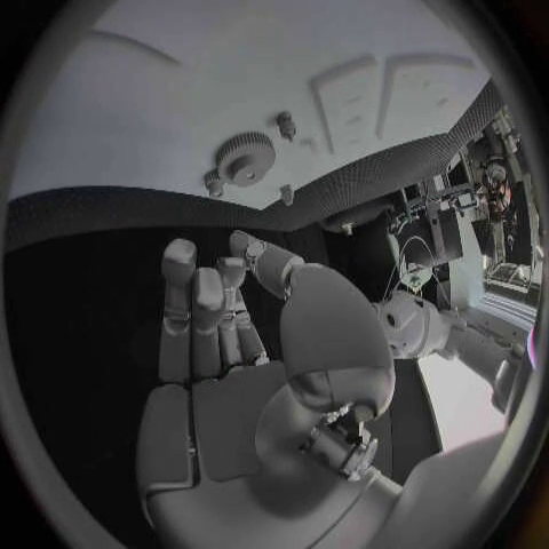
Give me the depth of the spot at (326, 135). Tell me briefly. That's 13.5 cm.
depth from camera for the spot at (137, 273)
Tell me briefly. Roughly 37.2 cm.
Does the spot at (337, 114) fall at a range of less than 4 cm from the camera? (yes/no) no
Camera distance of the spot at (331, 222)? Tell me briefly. It's about 122.7 cm away.
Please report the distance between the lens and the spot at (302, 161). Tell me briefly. Approximately 18.0 cm.
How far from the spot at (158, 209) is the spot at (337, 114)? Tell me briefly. It comes to 22.1 cm.
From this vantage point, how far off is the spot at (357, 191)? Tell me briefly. Roughly 36.9 cm.
